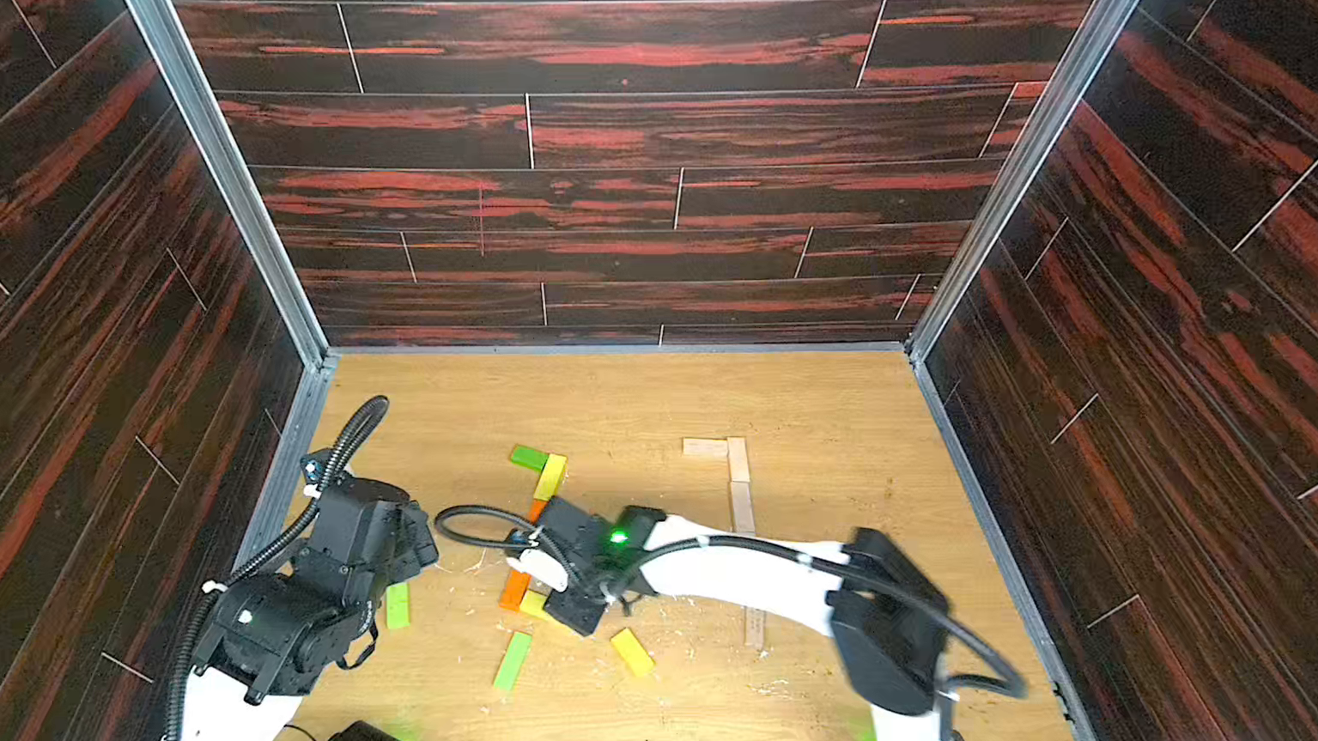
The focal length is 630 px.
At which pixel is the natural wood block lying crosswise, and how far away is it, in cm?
(692, 447), 106.3 cm
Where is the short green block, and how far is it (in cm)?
(525, 456), 106.8 cm
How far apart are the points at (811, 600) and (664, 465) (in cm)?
56.9
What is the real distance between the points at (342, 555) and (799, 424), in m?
0.843
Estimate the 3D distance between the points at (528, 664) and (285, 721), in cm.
44.9
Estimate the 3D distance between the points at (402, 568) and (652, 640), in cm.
40.7
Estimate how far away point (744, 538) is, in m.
0.542
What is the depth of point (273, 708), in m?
0.421
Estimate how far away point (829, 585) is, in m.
0.484
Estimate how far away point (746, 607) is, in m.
0.536
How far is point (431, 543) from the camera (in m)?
0.638
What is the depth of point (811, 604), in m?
0.479
